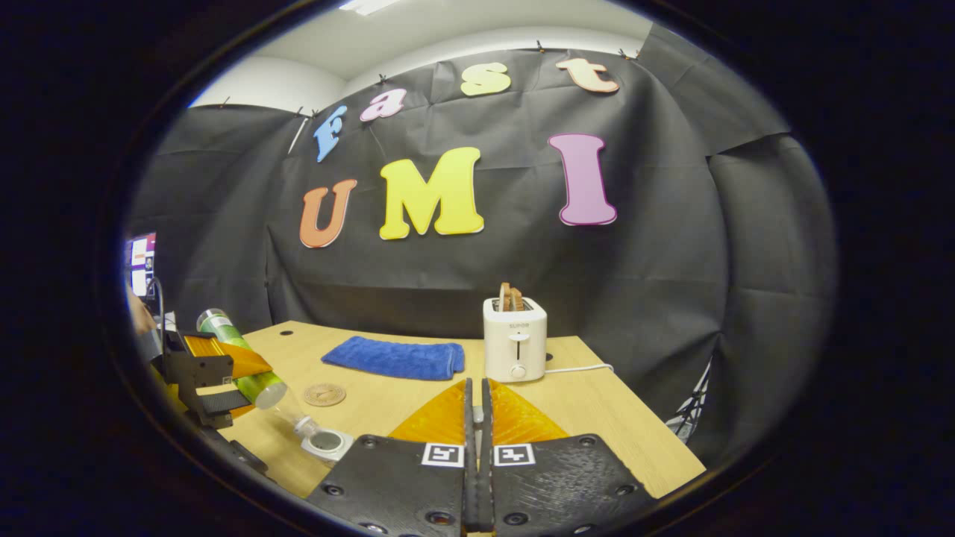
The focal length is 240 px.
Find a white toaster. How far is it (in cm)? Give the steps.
Pixel: (515, 329)
Endpoints: (484, 340), (545, 339)
Size in pixels = sqrt((545 - 484)^2 + (340 - 339)^2) = 61 px
Physical size ≈ 11.5 cm
Distance = focal length * physical size / size in pixels = 240 * 11.5 / 61 = 45.2 cm
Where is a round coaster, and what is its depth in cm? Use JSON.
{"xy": [323, 394], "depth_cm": 34.2}
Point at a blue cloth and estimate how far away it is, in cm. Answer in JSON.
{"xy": [429, 362], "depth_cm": 50.8}
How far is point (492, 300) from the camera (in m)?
0.594
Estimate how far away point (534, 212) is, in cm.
60.2
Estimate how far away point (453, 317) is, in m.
0.690
